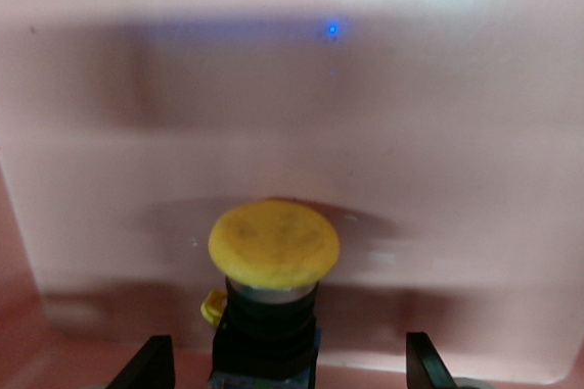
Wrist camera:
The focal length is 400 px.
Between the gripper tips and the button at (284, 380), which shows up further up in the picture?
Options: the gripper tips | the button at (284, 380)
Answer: the gripper tips
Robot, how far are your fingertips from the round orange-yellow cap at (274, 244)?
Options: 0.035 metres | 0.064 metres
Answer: 0.064 metres
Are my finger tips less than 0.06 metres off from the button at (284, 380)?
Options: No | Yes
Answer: Yes
